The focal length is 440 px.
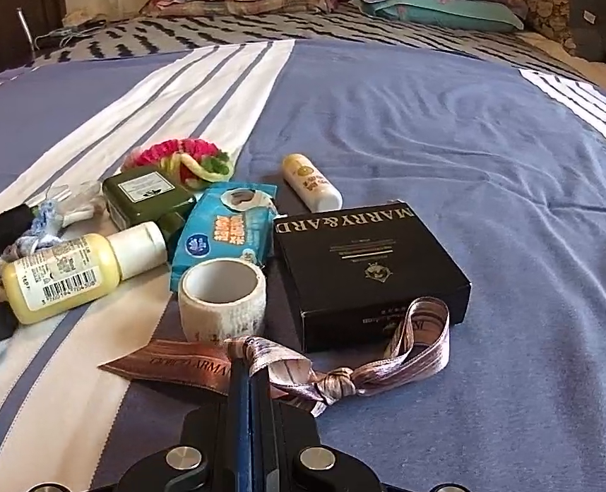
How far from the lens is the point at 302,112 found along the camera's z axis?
1.355 feet

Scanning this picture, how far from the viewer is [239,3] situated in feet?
4.22

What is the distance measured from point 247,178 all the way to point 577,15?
145.3cm

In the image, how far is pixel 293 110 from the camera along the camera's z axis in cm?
42.2

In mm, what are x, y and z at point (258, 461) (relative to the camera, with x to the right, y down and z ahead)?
(-8, 42, 78)

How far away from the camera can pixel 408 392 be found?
0.15 metres

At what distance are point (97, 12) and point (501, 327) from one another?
86.25 inches

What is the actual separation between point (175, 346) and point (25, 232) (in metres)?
0.14

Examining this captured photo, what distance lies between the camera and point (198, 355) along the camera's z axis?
0.479 feet

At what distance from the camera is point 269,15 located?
4.195ft

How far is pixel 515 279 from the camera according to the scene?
205mm

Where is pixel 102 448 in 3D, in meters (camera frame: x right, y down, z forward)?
(-0.067, 0.070, 0.125)

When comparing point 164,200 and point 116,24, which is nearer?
point 164,200

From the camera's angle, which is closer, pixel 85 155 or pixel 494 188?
pixel 494 188

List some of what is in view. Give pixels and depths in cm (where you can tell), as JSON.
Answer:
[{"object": "brown printed ribbon", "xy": [294, 365], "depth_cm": 13.4}, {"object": "black box", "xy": [368, 270], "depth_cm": 17.5}, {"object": "tape roll", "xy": [223, 298]}]

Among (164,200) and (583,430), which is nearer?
(583,430)

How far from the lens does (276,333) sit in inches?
6.87

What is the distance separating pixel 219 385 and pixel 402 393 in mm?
66
